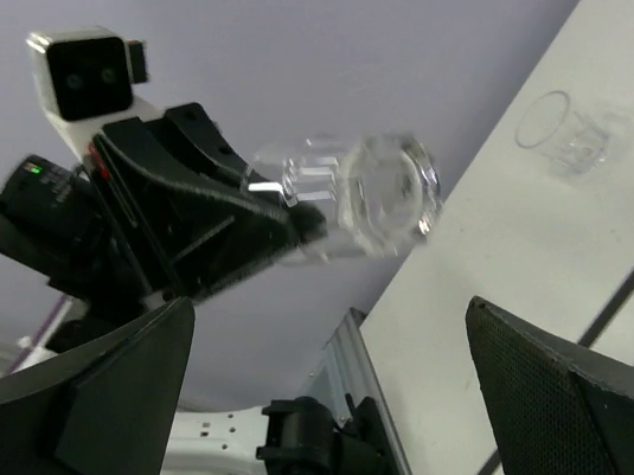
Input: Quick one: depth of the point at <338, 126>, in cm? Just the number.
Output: 66.5
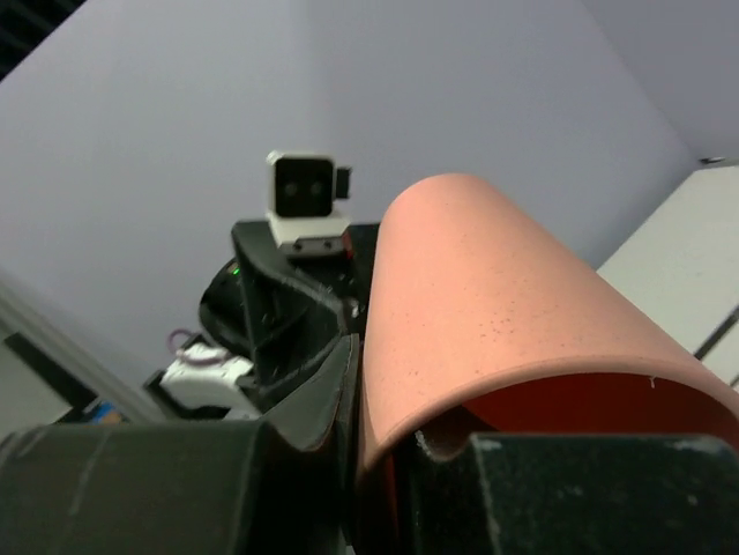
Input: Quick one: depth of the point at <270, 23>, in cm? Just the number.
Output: 72.0
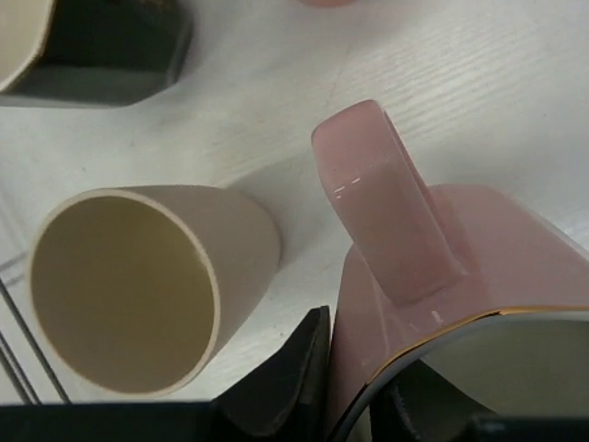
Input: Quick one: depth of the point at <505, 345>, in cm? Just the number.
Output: 13.0
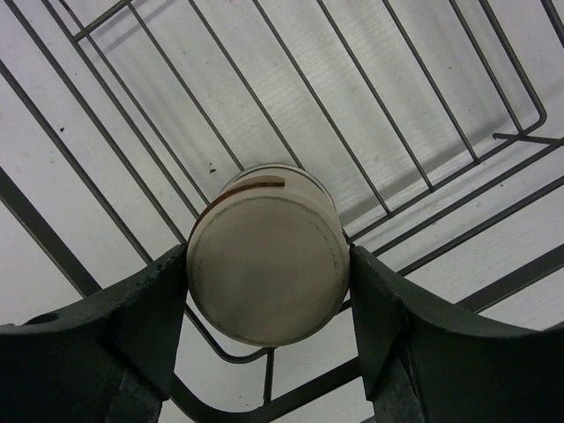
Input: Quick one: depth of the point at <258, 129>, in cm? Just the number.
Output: 22.7
